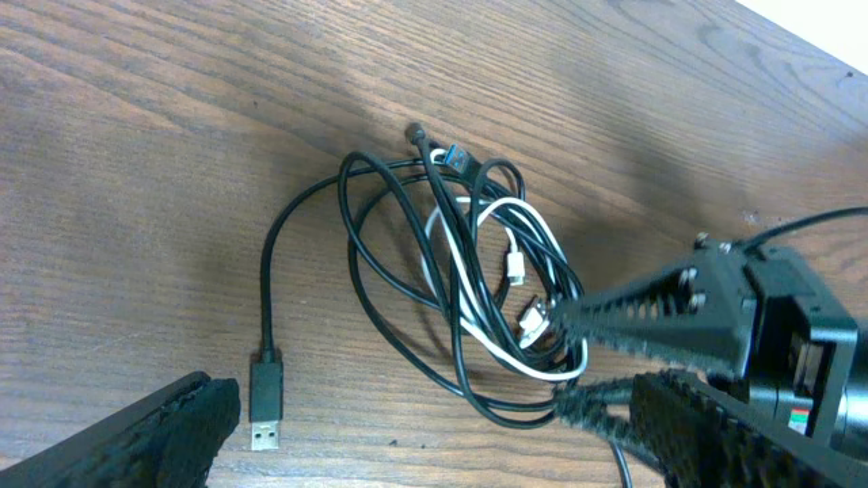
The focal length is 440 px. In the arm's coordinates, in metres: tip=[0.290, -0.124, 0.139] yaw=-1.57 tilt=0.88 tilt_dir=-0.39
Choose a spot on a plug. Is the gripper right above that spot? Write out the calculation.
Plug: pixel (266, 372)
Where the gripper would land: (309, 397)
Gap right in the image ~ -0.022 m
Gap up in the image ~ 0.012 m
Image right, in the arm's axes = (cos(yaw), sin(yaw)) = (cos(-1.57), sin(-1.57)) = (0.001, -1.000)
Image up, in the arm's axes = (-sin(yaw), cos(yaw)) = (1.000, 0.001)
Move = gap right * image right + gap up * image up = -0.022 * (0.001, -1.000) + 0.012 * (1.000, 0.001) = (0.012, 0.022) m
Target = tip + move = (0.290, -0.124) + (0.012, 0.022) = (0.302, -0.102) m
Distance to move = sqrt(0.012**2 + 0.022**2) = 0.025 m
Lined up (within 0.02 m)? 0.025 >= 0.02, so no
